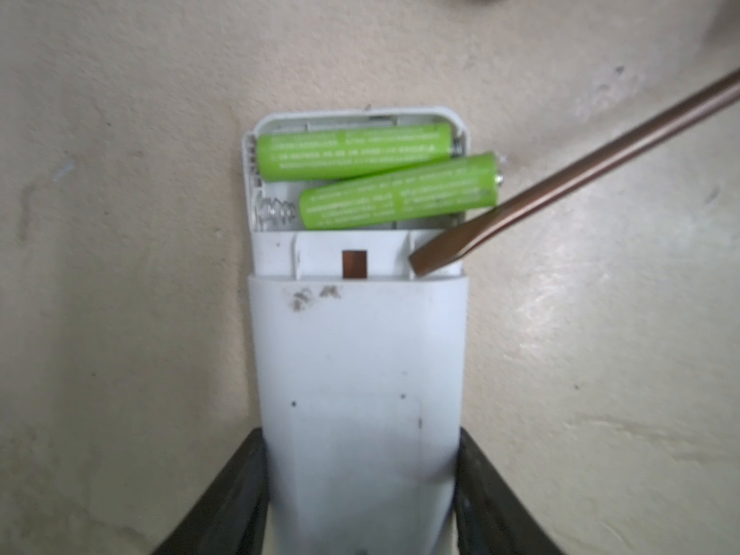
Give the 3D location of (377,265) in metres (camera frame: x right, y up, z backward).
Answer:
(0.001, 0.003, -0.071)

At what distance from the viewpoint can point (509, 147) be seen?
3.06 inches

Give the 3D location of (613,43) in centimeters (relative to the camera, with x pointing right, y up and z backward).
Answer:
(5.6, 5.0, -7.2)

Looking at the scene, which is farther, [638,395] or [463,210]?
[638,395]

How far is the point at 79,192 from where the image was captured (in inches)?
3.29

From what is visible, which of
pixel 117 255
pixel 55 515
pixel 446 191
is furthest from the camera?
pixel 55 515

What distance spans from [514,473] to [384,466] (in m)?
0.05

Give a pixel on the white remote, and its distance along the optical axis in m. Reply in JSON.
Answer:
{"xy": [359, 384], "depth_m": 0.074}

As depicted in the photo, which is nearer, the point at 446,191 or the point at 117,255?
the point at 446,191

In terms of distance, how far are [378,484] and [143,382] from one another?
0.08 meters

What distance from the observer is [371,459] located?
0.08 meters

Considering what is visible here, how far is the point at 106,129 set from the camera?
79 mm

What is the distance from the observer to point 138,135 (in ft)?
0.26

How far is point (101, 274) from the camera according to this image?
3.51 inches

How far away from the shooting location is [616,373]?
0.298 ft

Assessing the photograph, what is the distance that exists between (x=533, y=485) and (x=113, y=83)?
6.34 inches

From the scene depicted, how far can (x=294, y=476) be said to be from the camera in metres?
0.08

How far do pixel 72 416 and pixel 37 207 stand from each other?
64mm
